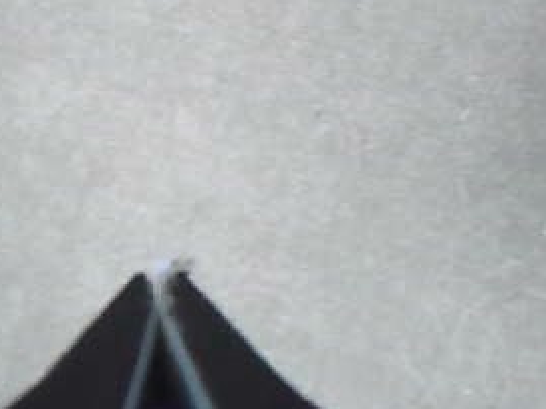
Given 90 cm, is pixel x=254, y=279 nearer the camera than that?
Yes

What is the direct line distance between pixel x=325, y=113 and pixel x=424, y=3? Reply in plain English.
distance from pixel x=325, y=113 to pixel x=424, y=3 is roughly 0.060 m

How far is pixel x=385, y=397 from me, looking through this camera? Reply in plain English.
The camera sees pixel x=385, y=397 at a depth of 0.361 m.

